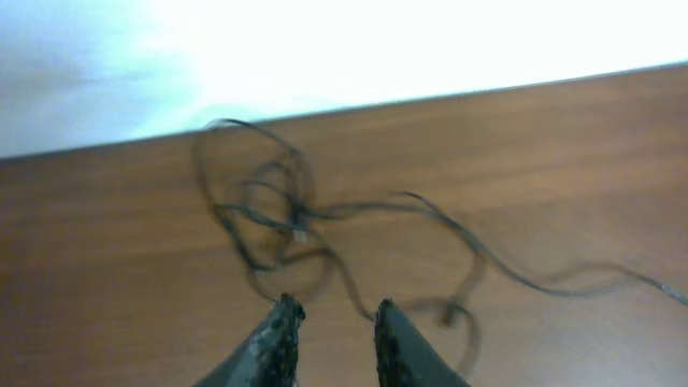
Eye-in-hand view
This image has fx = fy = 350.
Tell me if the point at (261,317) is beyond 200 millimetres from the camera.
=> Yes
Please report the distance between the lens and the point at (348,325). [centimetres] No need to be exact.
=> ~38 centimetres
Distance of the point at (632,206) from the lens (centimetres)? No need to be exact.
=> ~39 centimetres
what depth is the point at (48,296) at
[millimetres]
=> ~407 millimetres
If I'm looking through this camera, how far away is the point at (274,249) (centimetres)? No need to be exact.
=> ~40 centimetres
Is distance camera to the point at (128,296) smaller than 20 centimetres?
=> No
